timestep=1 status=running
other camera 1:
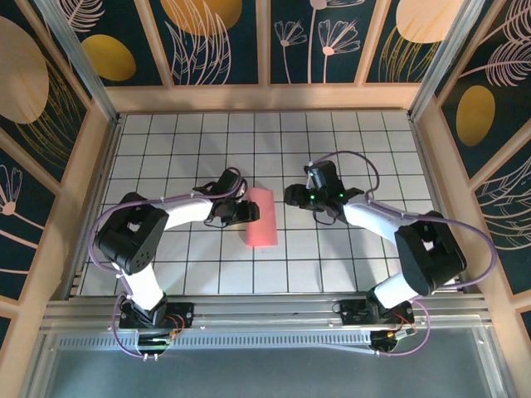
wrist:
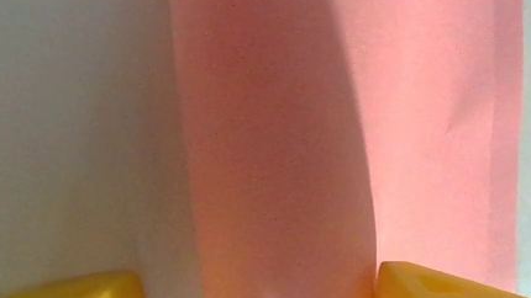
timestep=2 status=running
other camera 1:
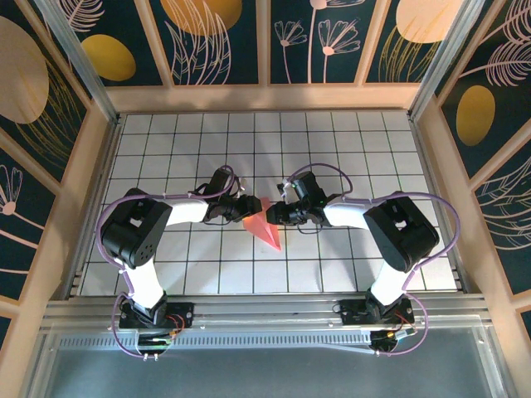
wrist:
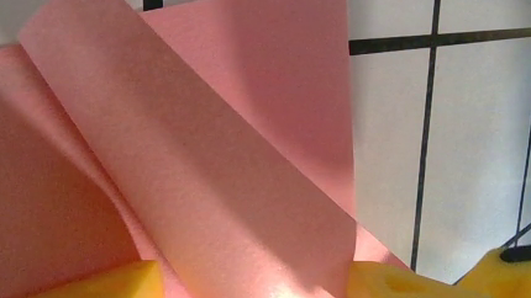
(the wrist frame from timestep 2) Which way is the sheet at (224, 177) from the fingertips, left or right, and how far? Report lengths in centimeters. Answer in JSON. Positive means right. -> {"right_cm": -0.5}
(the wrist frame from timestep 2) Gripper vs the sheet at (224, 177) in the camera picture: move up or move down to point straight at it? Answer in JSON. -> {"value": "up"}
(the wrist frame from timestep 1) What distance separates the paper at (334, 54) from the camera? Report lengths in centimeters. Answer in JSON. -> {"value_cm": 9.5}
